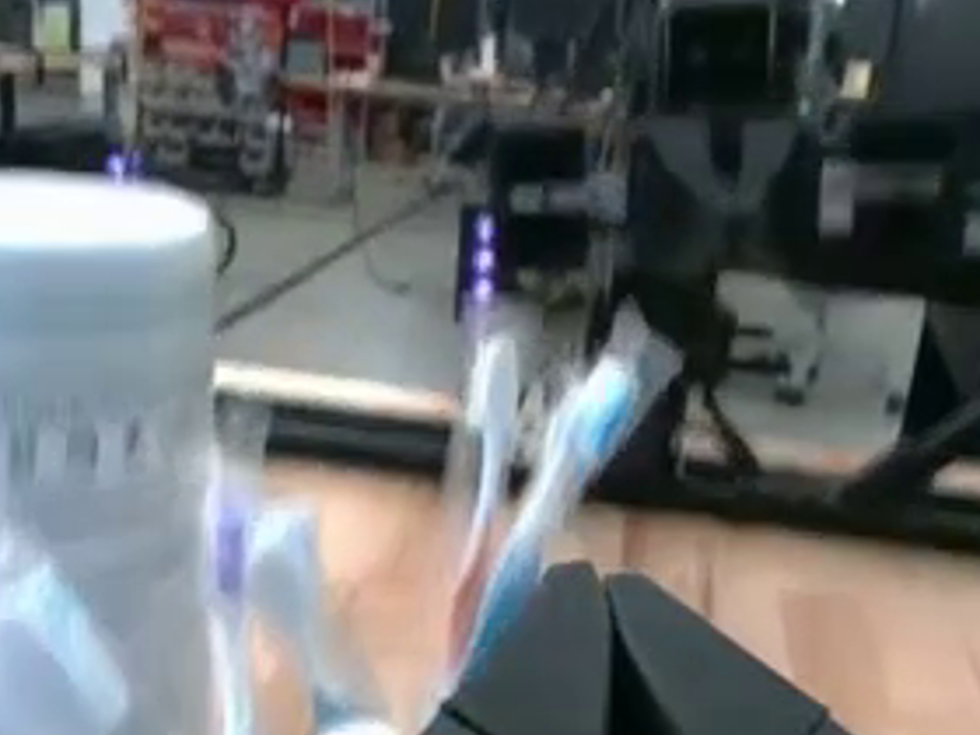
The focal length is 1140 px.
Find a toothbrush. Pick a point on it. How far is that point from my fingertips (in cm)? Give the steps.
Where the fingertips would meet: pixel (601, 618), depth ≈ 11.0 cm
Toothbrush: pixel (593, 421), depth ≈ 35.9 cm
Ahead = object depth - fingertip depth = 35.9 - 11.0 = 24.9 cm
Right of the fingertips ≈ 2.0 cm
Down from the fingertips ≈ -1.8 cm
Total distance = sqrt(ahead^2 + right^2 + down^2) = sqrt(24.9^2 + 2.0^2 + (-1.8)^2) = 25.0 cm
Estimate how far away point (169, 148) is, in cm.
501.1
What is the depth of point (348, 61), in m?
4.93
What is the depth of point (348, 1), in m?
4.86
